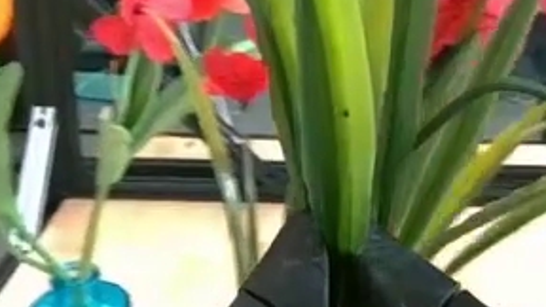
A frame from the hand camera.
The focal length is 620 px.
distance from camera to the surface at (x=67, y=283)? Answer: 36.9 cm.
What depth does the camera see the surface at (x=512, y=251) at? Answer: 61.5 cm.
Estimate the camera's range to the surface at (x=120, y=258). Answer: 59.2 cm.
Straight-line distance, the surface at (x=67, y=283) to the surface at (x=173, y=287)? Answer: 19.0 cm.
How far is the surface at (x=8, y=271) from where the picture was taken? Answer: 57.1 cm.
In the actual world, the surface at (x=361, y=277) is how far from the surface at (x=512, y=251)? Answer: 58.4 cm.
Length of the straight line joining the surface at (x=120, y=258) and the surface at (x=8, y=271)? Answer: 10.0 cm.
